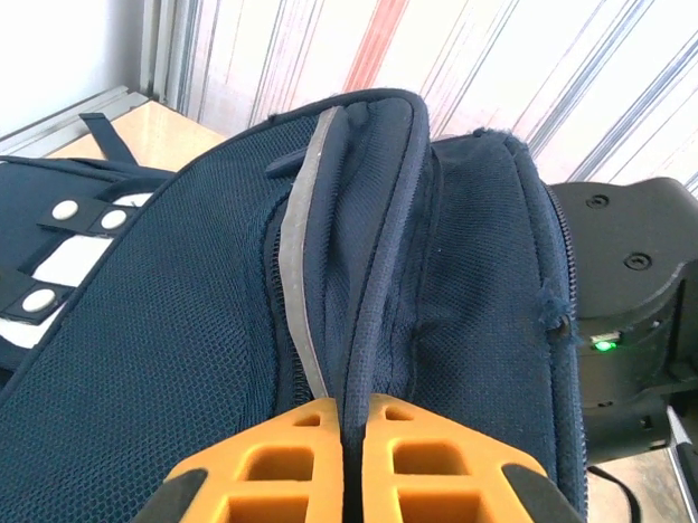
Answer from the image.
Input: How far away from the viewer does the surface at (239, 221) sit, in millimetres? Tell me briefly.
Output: 139 millimeters from the camera.
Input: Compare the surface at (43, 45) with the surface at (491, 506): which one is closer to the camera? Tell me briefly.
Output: The surface at (491, 506) is nearer.
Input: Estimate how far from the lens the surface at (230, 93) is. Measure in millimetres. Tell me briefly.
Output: It's 576 millimeters away.
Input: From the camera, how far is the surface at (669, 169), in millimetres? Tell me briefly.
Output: About 507 millimeters.
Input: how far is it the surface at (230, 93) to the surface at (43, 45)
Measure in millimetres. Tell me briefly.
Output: My estimate is 207 millimeters.
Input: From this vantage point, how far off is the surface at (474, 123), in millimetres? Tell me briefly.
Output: That's 526 millimeters.
